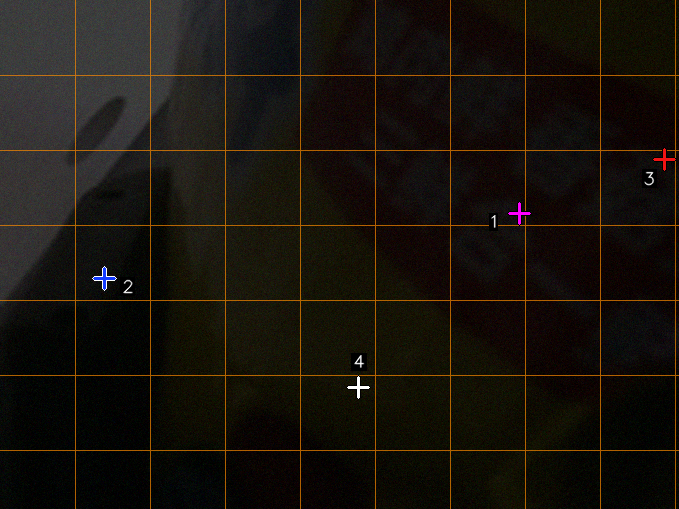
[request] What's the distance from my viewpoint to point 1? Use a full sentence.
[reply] Point 1 lies at roughly 0.053 m from the camera.
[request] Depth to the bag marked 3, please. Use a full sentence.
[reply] The camera depth at the bag marked 3 is 0.048 m.
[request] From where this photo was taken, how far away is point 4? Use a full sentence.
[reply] Point 4 appears at a camera distance of 0.061 m.
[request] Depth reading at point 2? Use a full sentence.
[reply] The camera depth at point 2 is 0.085 m.
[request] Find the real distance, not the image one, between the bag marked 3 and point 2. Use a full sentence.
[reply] In the real scene, the bag marked 3 and point 2 are separated by 0.054 m, point to point.
